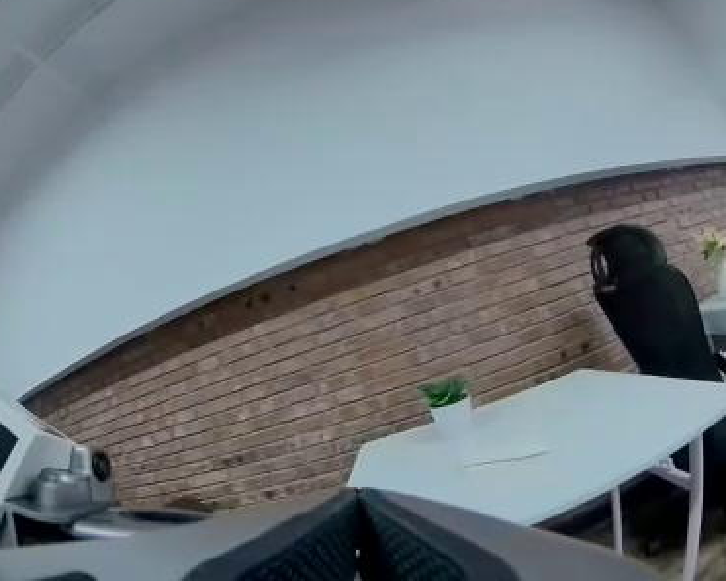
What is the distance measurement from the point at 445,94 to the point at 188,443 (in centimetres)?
184.5

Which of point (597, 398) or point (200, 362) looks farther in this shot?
point (200, 362)

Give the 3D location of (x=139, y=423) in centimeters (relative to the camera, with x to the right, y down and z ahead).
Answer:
(-108.6, 59.8, 112.1)

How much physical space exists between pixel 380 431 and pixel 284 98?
1.429 m

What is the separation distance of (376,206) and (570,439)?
901 millimetres

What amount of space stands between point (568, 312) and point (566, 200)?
1.595ft

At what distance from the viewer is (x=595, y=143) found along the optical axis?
1.039 m

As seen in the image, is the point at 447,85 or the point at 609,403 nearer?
the point at 609,403

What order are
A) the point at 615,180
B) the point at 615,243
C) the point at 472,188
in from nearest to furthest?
the point at 615,243 < the point at 472,188 < the point at 615,180

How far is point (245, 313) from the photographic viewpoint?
3.841ft

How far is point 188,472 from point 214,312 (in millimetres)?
745

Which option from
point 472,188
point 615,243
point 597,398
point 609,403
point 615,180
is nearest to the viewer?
point 609,403

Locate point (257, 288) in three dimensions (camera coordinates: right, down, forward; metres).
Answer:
(-0.434, -0.016, 1.187)

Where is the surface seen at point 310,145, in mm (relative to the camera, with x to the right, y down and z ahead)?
(-202, -571, 1127)

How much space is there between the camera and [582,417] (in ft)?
1.691

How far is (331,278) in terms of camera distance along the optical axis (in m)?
1.162

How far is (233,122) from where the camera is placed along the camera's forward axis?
1.189m

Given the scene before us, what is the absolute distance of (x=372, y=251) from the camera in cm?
116.7

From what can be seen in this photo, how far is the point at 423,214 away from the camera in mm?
1048

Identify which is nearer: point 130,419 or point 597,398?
point 597,398

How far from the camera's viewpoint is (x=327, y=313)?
44.66 inches

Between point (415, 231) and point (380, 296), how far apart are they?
293mm

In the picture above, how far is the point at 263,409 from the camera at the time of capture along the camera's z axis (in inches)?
42.50
